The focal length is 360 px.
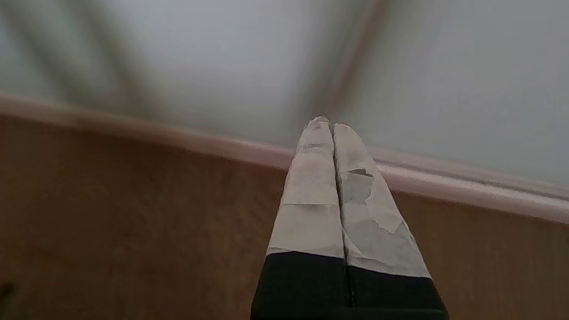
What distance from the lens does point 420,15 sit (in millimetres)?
435

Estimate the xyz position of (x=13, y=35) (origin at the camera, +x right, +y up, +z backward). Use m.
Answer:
(-0.429, 0.198, -0.580)

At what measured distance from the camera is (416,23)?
448 mm

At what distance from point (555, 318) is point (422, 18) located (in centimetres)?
78.4

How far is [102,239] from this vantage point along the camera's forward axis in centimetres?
76.2

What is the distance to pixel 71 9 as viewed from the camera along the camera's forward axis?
0.512m

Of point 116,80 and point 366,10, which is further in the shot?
point 116,80

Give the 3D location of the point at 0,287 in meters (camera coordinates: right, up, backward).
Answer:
(-0.538, -0.242, -0.704)

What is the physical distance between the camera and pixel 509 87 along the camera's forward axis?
53.1cm

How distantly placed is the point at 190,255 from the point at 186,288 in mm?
65

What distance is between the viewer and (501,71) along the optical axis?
505 millimetres

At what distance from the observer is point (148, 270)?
75.0 cm

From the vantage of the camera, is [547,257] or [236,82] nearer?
[236,82]

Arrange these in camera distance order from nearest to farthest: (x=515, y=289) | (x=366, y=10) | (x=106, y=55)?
(x=366, y=10) → (x=106, y=55) → (x=515, y=289)

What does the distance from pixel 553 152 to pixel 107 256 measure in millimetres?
903

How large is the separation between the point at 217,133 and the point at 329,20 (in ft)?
1.342

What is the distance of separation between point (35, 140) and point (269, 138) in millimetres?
525

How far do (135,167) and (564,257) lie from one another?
3.461ft

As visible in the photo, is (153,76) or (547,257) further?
(547,257)

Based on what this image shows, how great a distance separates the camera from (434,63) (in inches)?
19.93

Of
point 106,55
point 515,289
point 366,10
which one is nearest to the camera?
point 366,10

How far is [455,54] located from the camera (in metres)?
0.486

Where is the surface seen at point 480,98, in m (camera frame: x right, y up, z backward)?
(0.310, 0.097, -0.562)
